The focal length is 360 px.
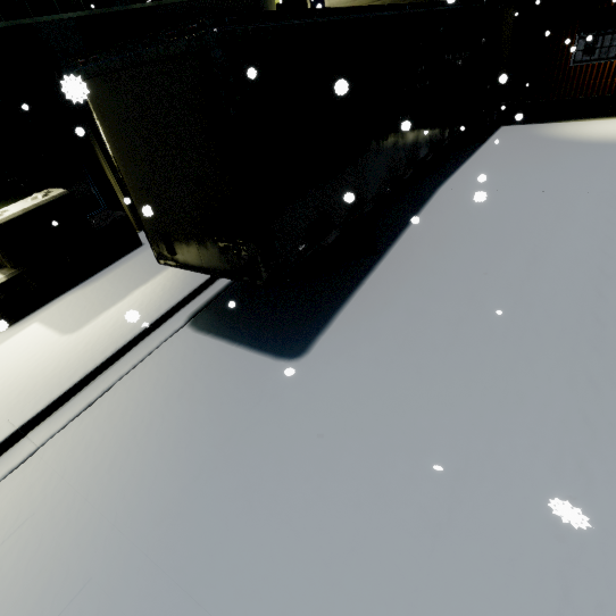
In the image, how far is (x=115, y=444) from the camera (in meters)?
5.04

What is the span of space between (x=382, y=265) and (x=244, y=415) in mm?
4208

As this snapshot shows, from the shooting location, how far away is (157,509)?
4156 millimetres

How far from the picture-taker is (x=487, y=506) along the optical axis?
361 centimetres

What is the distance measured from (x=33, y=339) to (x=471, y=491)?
8.20 metres

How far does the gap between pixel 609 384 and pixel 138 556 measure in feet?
19.2

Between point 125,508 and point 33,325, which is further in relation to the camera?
point 33,325

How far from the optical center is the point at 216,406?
5.29 metres

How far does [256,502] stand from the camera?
4032 mm

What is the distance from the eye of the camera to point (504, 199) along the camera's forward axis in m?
8.87

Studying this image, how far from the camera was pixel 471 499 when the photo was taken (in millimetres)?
3688

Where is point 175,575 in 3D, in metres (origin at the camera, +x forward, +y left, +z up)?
(3.56, 1.37, -2.77)

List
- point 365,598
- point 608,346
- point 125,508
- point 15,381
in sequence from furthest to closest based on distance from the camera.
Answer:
point 15,381
point 608,346
point 125,508
point 365,598

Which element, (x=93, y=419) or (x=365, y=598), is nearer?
(x=365, y=598)

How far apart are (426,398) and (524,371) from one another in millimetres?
1351

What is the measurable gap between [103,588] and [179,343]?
383 cm

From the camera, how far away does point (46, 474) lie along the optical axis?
4.85m

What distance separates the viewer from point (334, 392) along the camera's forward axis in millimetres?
5107

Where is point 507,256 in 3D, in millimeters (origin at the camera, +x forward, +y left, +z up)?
(7005, -3741, 941)

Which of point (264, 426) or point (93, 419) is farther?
point (93, 419)

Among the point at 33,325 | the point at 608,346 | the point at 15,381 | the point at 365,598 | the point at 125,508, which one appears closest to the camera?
the point at 365,598

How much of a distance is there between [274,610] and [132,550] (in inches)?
69.2

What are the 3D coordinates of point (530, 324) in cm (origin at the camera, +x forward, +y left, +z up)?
(551, -331, -27)
